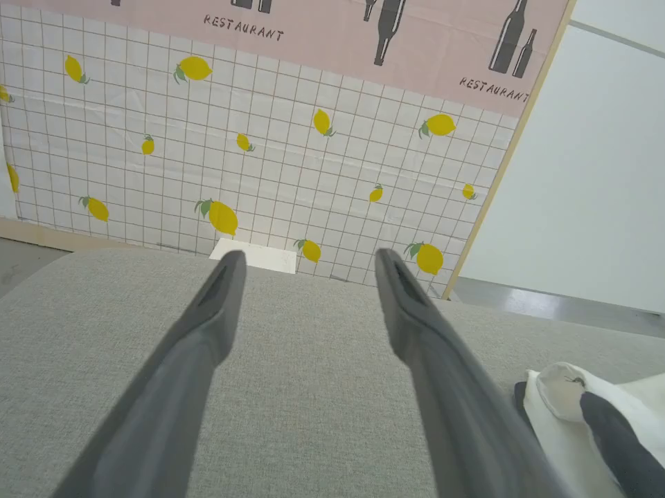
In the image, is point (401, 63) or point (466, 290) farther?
point (466, 290)

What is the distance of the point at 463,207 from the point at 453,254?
0.466 ft

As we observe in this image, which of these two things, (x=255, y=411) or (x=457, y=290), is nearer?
(x=255, y=411)

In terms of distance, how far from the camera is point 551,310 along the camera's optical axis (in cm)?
129.4

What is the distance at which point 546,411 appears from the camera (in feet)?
0.971

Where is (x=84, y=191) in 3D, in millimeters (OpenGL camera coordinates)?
(-669, 155, -841)

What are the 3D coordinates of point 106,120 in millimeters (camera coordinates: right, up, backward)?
(-554, 319, -765)

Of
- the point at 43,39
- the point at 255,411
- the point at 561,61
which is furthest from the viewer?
the point at 561,61

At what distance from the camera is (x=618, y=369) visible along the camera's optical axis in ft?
1.371

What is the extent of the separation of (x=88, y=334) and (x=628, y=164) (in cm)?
146.0

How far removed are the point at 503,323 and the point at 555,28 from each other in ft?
2.383

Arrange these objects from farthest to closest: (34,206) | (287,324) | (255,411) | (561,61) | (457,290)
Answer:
(457,290) → (561,61) → (34,206) → (287,324) → (255,411)

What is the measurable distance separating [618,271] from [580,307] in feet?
0.588

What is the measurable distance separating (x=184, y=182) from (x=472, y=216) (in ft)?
2.527

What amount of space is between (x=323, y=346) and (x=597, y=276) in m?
1.372

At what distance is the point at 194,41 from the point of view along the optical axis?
710mm

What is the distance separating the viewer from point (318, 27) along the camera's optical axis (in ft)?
2.380

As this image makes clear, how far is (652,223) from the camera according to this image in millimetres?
1226

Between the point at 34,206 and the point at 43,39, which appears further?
the point at 34,206

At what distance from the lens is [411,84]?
0.797 m

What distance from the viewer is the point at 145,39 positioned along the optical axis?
697 millimetres

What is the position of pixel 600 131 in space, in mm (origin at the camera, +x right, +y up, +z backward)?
(801, 354, -1068)

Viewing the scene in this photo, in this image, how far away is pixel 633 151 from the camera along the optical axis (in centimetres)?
110.6
